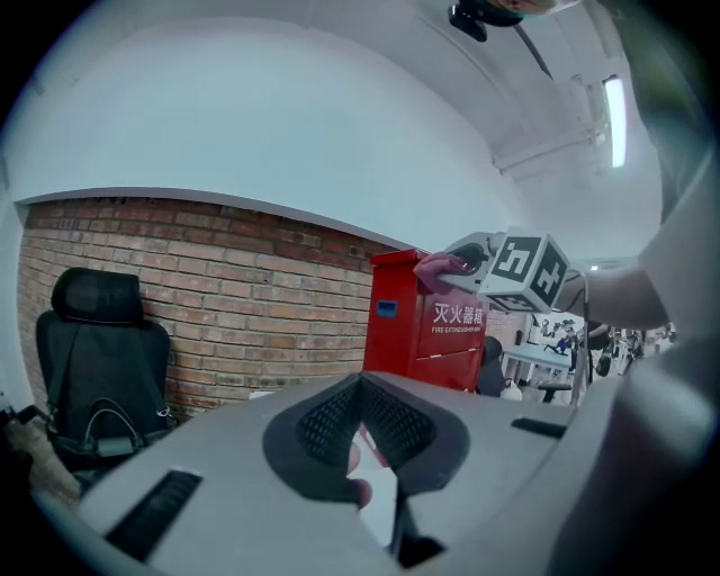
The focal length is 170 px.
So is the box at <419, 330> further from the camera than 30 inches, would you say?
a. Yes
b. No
b. No
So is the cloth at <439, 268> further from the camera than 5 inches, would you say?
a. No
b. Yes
b. Yes
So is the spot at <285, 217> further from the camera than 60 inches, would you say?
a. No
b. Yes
a. No
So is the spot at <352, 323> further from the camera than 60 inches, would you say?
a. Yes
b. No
b. No
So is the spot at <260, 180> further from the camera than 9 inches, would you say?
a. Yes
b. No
a. Yes
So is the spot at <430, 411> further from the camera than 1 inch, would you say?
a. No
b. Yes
b. Yes
